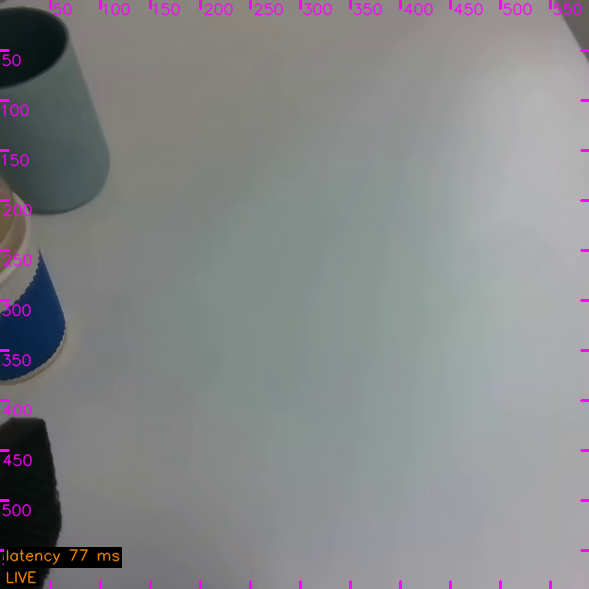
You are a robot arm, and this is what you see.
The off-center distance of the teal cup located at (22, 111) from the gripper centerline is 6.3 inches to the left.
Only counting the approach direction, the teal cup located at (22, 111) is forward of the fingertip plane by 11.7 inches.
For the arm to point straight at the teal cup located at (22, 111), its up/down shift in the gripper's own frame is 0.6 inches up.
